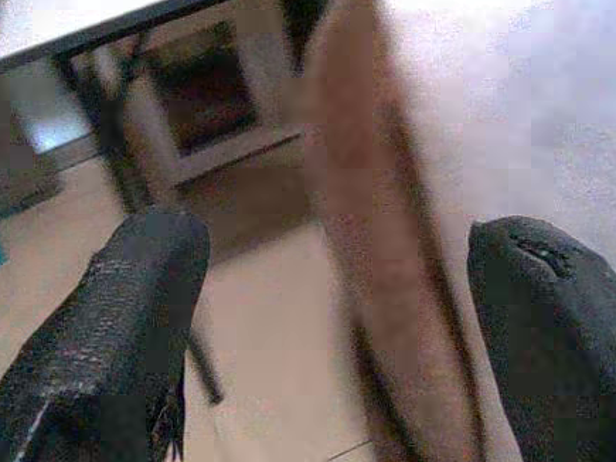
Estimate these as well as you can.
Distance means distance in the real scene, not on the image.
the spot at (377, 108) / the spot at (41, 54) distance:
361 mm
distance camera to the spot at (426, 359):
420 mm
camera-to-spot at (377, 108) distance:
462 mm
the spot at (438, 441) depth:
458 mm
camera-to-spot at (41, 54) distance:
578 mm
